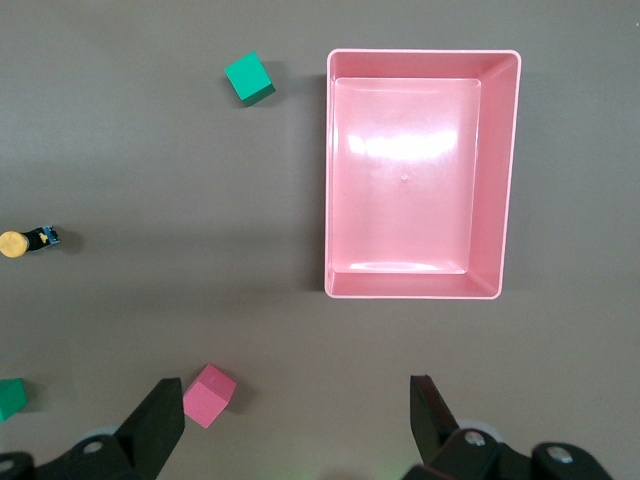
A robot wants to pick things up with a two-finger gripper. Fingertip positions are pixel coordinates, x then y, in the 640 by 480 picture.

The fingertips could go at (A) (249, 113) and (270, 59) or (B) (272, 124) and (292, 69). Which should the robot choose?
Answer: A

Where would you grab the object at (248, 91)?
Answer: [[231, 93], [273, 68]]

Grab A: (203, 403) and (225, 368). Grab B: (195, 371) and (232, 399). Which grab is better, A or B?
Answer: B

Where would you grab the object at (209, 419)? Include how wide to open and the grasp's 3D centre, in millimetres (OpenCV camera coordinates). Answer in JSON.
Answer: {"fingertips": [[187, 380], [234, 403]], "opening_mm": 86, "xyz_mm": [-184, 248, 635]}

